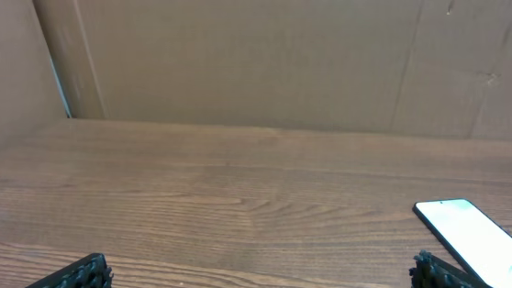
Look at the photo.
1. Do I correct left or right to get aligned with the phone near (493,257)?
Right.
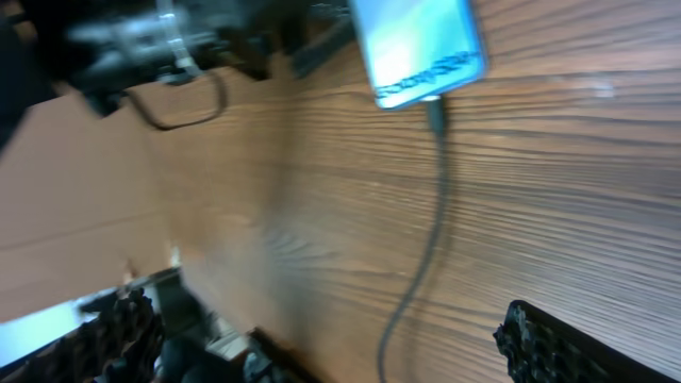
2. Do I correct left or right to get aligned with the phone near (417,33)?
Right.
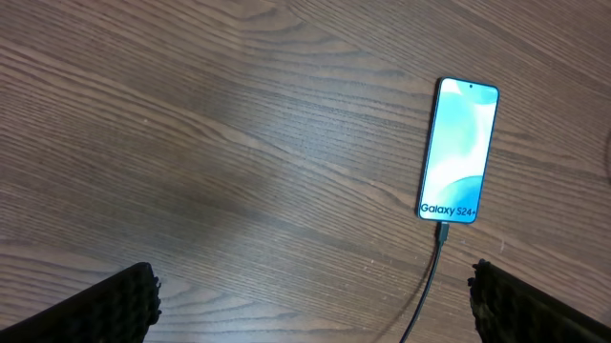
3. Do I correct left or right to get aligned with the phone near (468,98)?
Right.
